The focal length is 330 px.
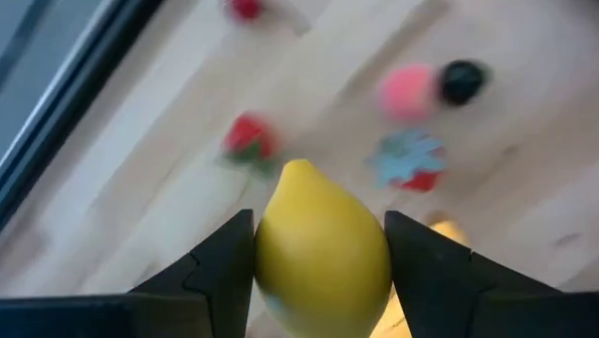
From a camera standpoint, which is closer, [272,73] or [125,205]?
[272,73]

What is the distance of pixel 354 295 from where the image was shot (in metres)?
0.087

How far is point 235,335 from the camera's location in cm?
7.6

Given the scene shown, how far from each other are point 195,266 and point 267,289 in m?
0.032

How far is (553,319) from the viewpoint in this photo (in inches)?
1.81

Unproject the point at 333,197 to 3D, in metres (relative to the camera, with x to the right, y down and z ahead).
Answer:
(0.010, 0.009, 0.098)

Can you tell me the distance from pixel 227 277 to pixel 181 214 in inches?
8.01

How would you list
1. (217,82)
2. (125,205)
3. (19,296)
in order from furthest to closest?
(19,296), (125,205), (217,82)

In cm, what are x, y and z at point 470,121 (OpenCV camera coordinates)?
(10.2, -2.9, 19.6)

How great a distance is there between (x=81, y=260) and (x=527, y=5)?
1.241 feet

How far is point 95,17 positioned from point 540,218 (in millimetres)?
332

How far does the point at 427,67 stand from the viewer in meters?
0.199

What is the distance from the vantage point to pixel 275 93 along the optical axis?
0.225 metres

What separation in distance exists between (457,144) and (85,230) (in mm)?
302

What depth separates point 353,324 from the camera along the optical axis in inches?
3.51

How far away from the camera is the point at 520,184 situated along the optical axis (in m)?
0.192

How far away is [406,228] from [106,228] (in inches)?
10.68

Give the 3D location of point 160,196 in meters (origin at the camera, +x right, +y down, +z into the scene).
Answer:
(-0.110, 0.022, 0.259)

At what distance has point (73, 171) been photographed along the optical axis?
27.9 centimetres

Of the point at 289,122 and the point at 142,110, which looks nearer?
the point at 289,122

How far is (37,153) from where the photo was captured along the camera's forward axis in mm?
269

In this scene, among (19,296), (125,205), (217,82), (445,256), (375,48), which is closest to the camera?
(445,256)

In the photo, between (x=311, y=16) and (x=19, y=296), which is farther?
(x=19, y=296)
